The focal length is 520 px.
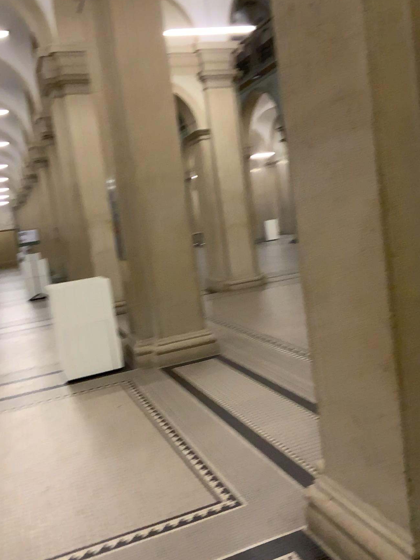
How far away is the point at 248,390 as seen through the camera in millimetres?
4413

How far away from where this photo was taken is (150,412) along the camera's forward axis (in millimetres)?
4177

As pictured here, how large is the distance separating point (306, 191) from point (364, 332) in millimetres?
613

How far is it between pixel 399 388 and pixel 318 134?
3.17ft

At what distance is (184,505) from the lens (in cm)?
277

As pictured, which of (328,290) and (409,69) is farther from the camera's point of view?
(328,290)

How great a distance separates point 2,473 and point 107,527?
113 cm

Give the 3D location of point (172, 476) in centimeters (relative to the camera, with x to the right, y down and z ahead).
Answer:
(-22, 117, 311)

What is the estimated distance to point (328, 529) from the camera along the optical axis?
2251 millimetres

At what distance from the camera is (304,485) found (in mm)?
2838

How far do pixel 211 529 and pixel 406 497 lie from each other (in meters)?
1.06

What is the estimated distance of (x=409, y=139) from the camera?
175 cm

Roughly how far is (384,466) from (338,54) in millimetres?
1491

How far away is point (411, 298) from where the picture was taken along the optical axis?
1763mm

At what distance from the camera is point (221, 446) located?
3.41 m

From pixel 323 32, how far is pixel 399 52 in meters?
0.28

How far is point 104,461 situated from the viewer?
3.42 metres

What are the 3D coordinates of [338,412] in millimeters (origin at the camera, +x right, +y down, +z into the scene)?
(530, 548, 2153)

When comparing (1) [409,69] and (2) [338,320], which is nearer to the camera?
(1) [409,69]

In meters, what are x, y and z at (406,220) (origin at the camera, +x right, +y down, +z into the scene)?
(0.66, -0.20, 1.76)
